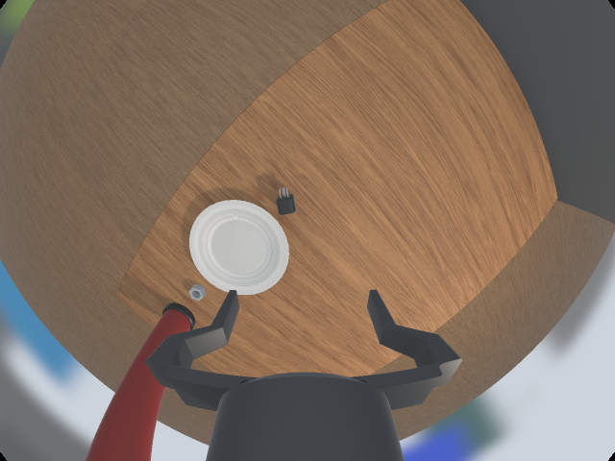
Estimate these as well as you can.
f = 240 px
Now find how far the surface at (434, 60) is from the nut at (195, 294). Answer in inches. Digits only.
28.4
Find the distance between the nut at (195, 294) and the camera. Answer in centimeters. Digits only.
48.6
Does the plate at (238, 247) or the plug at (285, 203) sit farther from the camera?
plate
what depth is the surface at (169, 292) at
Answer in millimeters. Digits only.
492
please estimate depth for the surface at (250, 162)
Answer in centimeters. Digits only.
40.3
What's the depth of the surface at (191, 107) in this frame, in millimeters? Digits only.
1161
